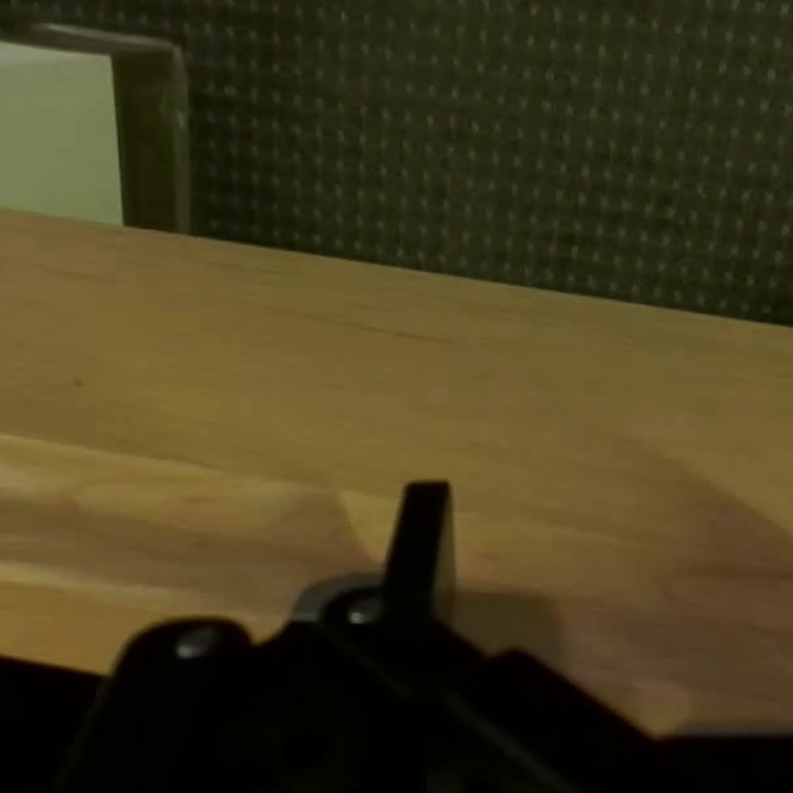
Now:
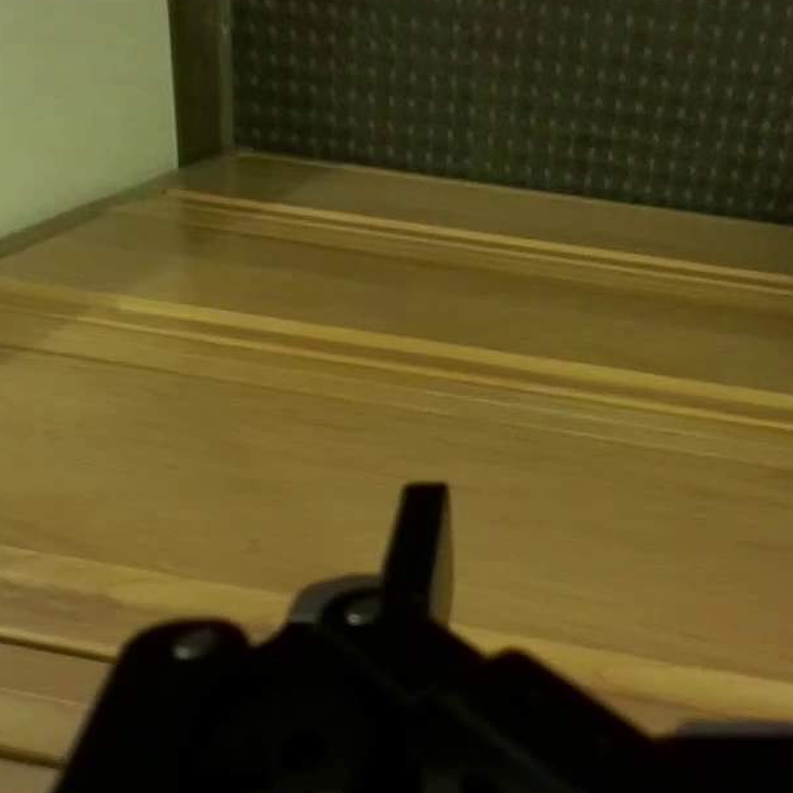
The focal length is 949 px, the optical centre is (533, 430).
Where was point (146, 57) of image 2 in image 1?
[90, 153]
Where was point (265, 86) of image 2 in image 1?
[225, 176]
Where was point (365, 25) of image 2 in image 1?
[332, 115]
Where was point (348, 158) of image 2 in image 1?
[314, 252]
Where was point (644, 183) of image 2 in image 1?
[632, 284]
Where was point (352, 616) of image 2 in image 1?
on the gripper
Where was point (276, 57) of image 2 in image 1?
[236, 146]
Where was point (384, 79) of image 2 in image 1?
[353, 171]
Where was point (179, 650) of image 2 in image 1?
on the gripper
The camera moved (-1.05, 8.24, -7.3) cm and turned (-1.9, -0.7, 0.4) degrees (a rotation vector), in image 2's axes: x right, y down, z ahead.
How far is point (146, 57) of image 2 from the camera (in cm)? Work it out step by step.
In image 1: (90, 153)
Lens distortion: small
Corrected for the turn = (90, 153) rotated by (1.9, 0.7, -0.4) degrees = (98, 123)
Disparity in y = 123 − 57 = 66 px
Pixels from centre = 123 − 430 = -307 px
Depth = (focal length × move down − pixels from centre × move ahead) / disparity = (949 × 8.24 − (-307) × (-7.3)) / 66 = (7819.76 − 2241.1) / 66 = 5578.66 / 66 = 84.5 cm
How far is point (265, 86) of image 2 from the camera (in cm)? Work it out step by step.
In image 1: (225, 176)
Lens distortion: small
Corrected for the turn = (225, 176) rotated by (1.9, 0.7, -0.4) degrees = (233, 145)
Disparity in y = 145 − 86 = 59 px
Pixels from centre = 145 − 430 = -285 px
Depth = (focal length × move down − pixels from centre × move ahead) / disparity = (949 × 8.24 − (-285) × (-7.3)) / 59 = (7819.76 − 2080.5) / 59 = 5739.26 / 59 = 97.3 cm
